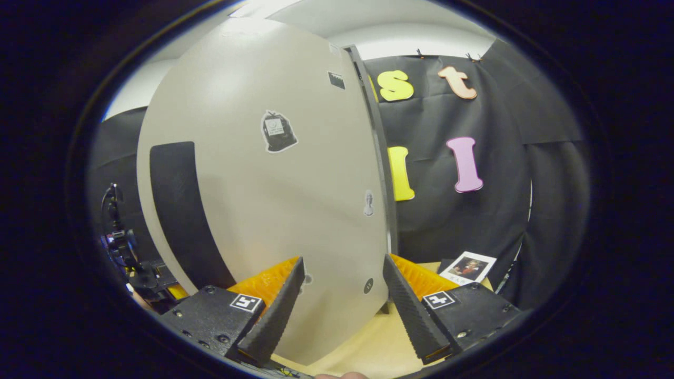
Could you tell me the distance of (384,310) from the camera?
0.430 metres

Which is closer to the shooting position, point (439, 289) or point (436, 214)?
point (439, 289)

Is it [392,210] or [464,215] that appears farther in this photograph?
[464,215]

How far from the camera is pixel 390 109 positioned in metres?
0.746

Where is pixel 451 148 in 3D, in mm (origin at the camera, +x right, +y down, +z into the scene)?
(532, -245, 649)

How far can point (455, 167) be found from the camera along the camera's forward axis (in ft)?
2.141

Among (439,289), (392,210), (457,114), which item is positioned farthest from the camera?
(457,114)

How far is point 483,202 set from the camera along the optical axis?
1.978 feet

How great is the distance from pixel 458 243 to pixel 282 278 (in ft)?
2.955

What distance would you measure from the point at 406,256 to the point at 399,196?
1.222 feet

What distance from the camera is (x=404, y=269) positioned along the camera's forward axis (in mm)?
112

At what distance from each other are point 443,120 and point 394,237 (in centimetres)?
71.4

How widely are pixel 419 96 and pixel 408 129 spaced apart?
234 millimetres

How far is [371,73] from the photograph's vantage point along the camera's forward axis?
738 millimetres

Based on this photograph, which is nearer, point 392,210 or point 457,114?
point 392,210

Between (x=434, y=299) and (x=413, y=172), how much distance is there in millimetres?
772

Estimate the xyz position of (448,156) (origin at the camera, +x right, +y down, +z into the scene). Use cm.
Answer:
(51.7, -19.9, 66.2)

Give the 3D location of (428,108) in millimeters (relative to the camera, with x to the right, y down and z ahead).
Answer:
(452, -487, 659)

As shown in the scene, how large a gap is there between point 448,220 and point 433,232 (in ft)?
0.348

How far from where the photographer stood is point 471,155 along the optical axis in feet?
1.982

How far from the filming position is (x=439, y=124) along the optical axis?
2.147 feet

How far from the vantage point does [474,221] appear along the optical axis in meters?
0.631

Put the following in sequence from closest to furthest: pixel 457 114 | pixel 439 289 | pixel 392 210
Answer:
pixel 439 289 → pixel 392 210 → pixel 457 114
